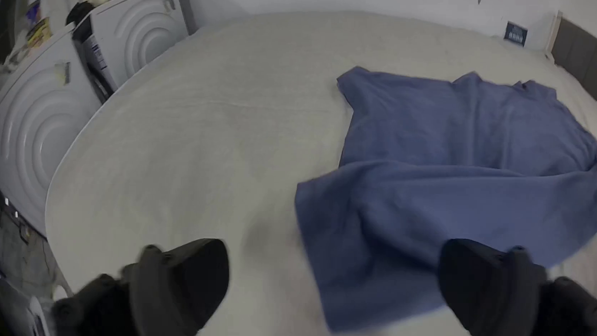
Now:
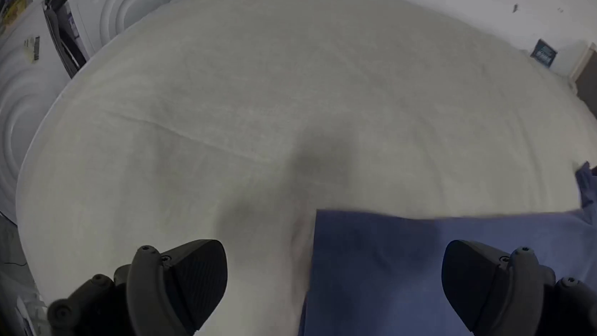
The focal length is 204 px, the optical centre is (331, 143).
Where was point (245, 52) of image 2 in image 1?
[279, 60]
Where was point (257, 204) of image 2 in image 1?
[311, 118]
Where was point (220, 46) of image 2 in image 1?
[258, 59]
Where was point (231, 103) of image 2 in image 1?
[281, 83]
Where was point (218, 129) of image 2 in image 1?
[278, 94]
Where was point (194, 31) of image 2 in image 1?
[230, 53]
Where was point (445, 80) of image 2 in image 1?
[412, 60]
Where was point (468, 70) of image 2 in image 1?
[431, 53]
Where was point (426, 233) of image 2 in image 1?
[409, 122]
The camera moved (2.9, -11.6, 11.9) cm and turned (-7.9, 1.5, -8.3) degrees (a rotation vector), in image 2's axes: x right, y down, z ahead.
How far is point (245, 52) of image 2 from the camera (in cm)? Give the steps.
Same point in image 1: (279, 60)
Lens distortion: too large to triangulate
Depth ~ 24.8 cm
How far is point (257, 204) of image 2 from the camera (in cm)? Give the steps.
Same point in image 1: (311, 118)
Lens distortion: small
With the camera's turn undone = (311, 118) rotated by (7.9, -1.5, 8.3) degrees = (311, 86)
Disparity in y = 86 - 204 = -118 px
Pixels from centre = 86 - 143 = -57 px
Depth = (focal length * move down - pixels from centre * move ahead) / disparity = (204 * (-11.6) - (-57) * 11.9) / (-118) = (-2366.4 - (-678.3)) / (-118) = -1688.1 / (-118) = 14.3 cm
